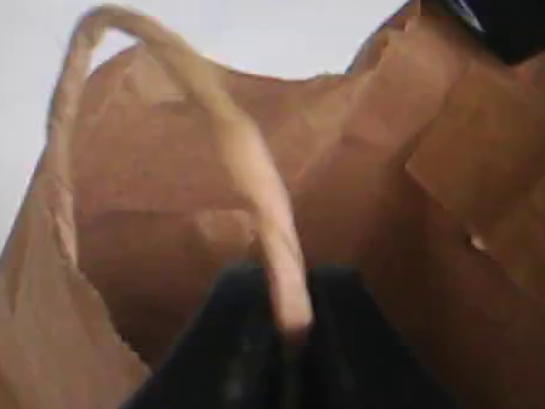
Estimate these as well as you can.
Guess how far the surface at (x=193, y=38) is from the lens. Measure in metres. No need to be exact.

0.70

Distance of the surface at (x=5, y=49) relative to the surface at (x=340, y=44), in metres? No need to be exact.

0.22

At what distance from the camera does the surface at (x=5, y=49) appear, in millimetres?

671

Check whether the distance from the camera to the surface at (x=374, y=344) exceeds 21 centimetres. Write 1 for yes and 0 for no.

0

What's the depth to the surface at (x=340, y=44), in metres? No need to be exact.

0.71

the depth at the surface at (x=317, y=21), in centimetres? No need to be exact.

72

